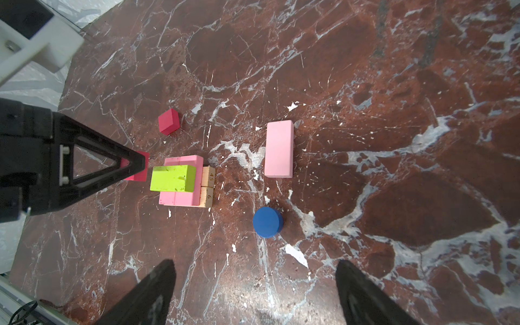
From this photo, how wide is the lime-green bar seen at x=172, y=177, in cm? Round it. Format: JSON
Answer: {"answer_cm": 3}
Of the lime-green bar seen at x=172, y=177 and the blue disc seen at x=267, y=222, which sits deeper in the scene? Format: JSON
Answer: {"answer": "lime-green bar"}
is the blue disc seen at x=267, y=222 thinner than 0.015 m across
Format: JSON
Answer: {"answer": false}
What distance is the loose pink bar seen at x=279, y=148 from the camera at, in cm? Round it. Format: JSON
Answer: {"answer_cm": 21}
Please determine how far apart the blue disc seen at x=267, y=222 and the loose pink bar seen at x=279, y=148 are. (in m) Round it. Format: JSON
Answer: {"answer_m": 0.08}
